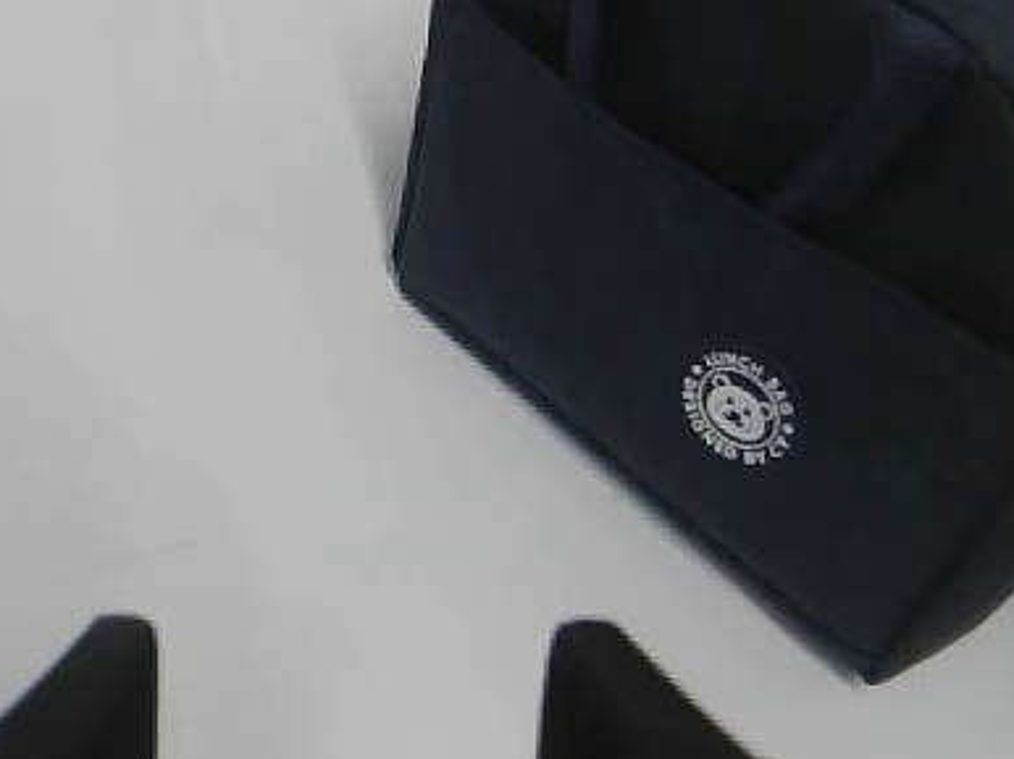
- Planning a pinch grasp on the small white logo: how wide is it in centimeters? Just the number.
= 3.2
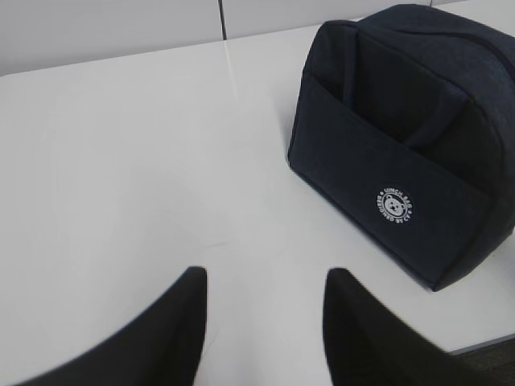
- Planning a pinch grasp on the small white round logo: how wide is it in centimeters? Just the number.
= 3.3
